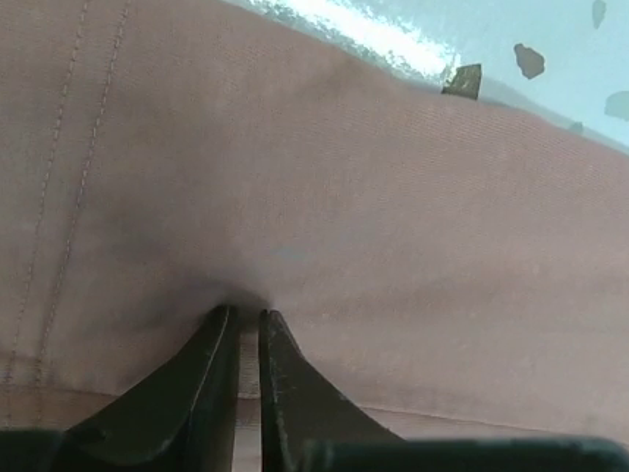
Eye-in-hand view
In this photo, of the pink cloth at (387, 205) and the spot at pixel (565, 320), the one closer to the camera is the pink cloth at (387, 205).
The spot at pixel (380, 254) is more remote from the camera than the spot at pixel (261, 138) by 0.9 in.
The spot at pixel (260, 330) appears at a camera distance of 5.1 in.
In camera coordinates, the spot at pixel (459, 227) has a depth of 6.3 in.
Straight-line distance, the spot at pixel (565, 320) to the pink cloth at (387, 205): 3.3 in.
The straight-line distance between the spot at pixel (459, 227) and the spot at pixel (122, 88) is 3.8 in.
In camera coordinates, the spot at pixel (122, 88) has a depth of 4.6 in.
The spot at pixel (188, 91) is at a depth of 4.8 in.
